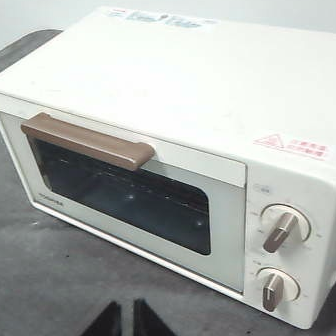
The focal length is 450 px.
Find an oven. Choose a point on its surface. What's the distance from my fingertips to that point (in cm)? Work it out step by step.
Where the fingertips would meet: pixel (128, 315), depth ≈ 12.3 cm
Oven: pixel (217, 80), depth ≈ 39.6 cm
Forward = object depth - fingertip depth = 39.6 - 12.3 = 27.3 cm
Right of the fingertips ≈ 8.0 cm
Down from the fingertips ≈ -14.1 cm
Total distance = sqrt(forward^2 + right^2 + down^2) = sqrt(27.3^2 + 8.0^2 + (-14.1)^2) = 31.8 cm
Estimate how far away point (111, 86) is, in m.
0.419
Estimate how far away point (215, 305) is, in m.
0.468
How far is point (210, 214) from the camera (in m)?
0.384
